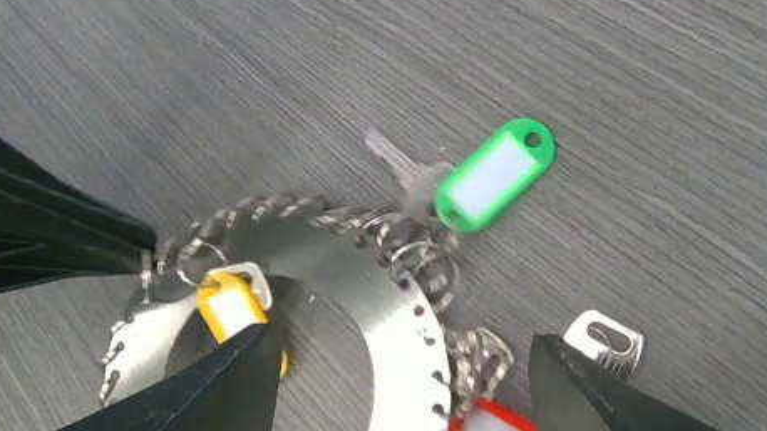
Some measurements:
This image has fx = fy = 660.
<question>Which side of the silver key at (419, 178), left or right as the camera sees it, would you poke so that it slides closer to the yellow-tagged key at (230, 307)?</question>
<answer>right</answer>
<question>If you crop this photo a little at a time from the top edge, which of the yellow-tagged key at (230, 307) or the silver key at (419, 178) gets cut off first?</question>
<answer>the silver key</answer>
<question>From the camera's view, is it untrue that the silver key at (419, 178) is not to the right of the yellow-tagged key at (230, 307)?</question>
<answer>yes</answer>
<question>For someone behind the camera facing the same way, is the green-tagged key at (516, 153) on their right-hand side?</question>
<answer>yes</answer>
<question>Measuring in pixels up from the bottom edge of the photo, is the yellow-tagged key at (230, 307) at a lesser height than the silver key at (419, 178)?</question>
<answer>yes</answer>
